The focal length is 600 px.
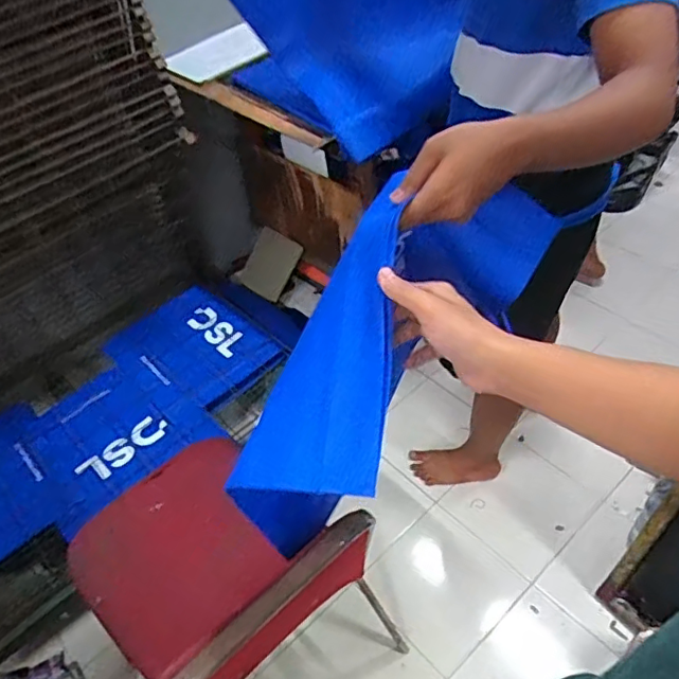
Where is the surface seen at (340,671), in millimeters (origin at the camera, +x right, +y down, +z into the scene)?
(2, 726, 1286)

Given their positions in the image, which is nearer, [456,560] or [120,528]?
[120,528]

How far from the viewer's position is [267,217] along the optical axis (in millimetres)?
2069

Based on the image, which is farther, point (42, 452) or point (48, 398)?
point (48, 398)

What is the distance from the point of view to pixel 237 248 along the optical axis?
205.1 cm

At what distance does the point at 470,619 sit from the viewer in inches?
54.30

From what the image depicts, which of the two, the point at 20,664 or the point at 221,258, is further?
the point at 221,258

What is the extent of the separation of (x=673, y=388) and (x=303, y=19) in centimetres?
134.9

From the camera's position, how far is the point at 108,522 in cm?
112.8

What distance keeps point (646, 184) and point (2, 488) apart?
90.82 inches

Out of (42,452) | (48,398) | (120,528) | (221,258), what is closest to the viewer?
(120,528)

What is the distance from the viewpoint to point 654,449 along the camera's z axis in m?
0.433

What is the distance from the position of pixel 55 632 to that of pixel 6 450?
511mm

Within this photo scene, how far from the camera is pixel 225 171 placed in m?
1.958

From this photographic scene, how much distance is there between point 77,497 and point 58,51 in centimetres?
105.8

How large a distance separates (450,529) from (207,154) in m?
1.322

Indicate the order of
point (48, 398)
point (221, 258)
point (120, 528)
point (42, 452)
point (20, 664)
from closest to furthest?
point (120, 528), point (20, 664), point (42, 452), point (48, 398), point (221, 258)

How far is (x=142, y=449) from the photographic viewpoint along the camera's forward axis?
1599 mm

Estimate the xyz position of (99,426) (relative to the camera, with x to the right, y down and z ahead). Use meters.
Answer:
(-0.674, 0.245, 1.681)

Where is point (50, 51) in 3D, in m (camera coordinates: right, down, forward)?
(-0.640, -0.636, 1.358)

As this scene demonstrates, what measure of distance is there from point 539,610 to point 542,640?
64 millimetres

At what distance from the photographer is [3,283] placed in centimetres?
169.3

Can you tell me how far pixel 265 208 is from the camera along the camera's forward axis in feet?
6.712
